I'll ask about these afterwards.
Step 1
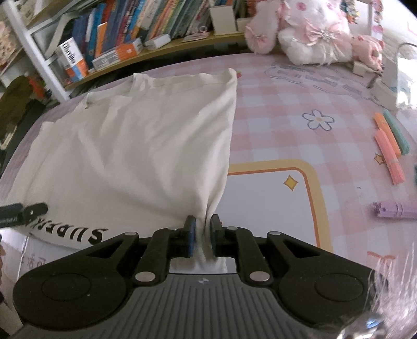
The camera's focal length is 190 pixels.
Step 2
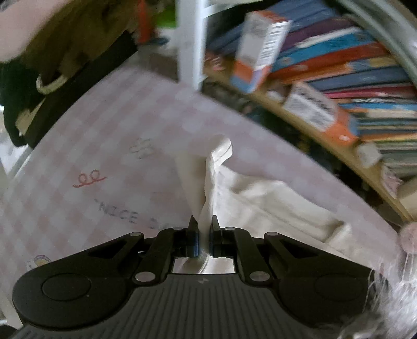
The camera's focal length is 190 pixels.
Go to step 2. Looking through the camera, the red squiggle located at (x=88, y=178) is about 10.8 in away.
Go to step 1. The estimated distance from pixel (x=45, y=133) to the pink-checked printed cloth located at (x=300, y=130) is 21.7 in.
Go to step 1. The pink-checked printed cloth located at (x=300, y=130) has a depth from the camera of 8.2 in.
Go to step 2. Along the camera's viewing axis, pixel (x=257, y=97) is 11.8 in out.
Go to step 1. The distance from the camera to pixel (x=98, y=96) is 15.1 in.
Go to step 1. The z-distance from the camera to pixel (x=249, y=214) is 6.6 in.
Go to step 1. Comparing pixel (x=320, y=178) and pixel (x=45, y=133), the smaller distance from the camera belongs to pixel (x=320, y=178).
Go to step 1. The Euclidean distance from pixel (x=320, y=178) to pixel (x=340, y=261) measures 5.3 in.
